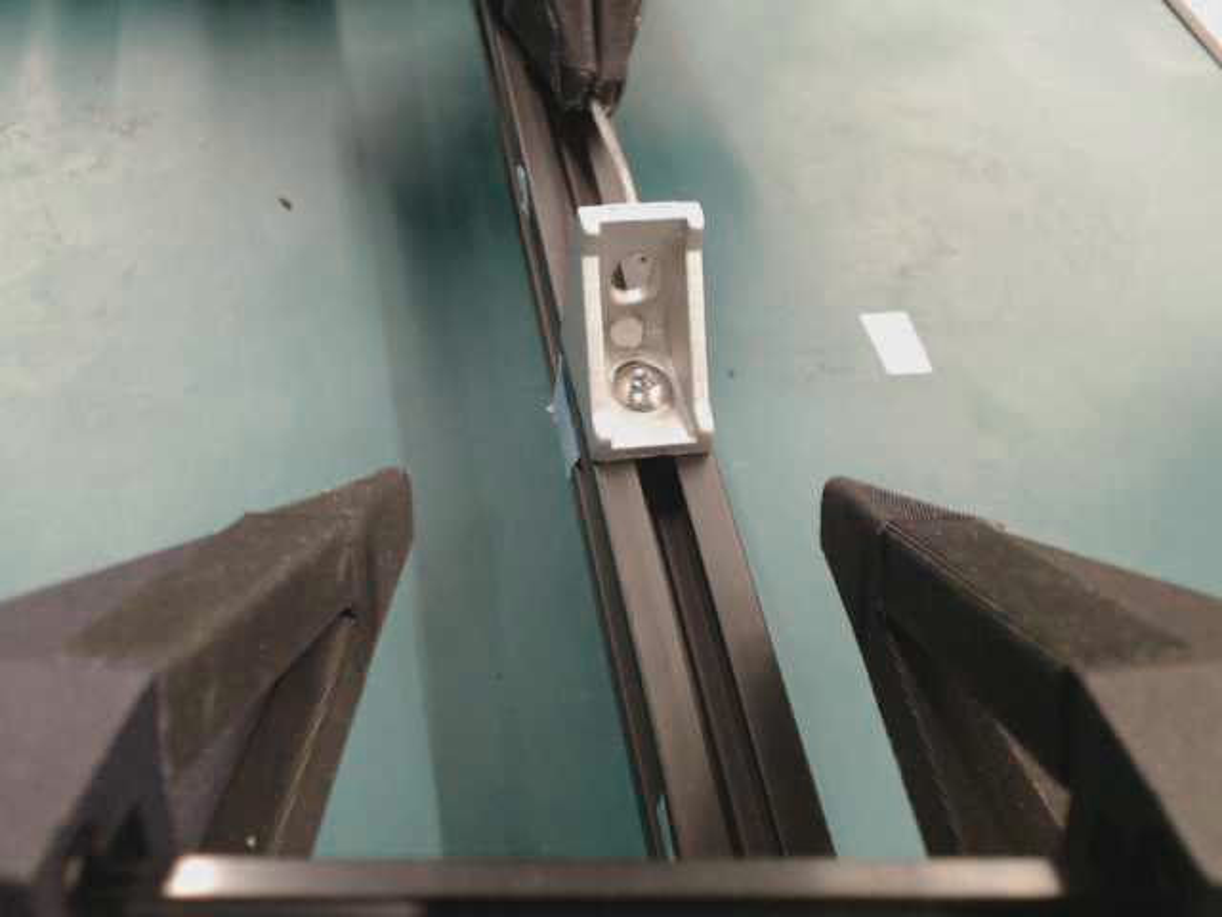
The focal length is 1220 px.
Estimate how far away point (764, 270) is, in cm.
27.2
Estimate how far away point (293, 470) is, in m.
0.224
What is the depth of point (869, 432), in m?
0.244
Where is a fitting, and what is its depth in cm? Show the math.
Pixel: (640, 354)
Edge pixels: (629, 203), (641, 455)
Apparent span = sqrt((641 - 629)^2 + (455 - 203)^2) = 252 px
Actual span: about 3.7 cm
Depth = focal length * actual span / apparent span = 1220 * 3.7 / 252 = 17.9 cm
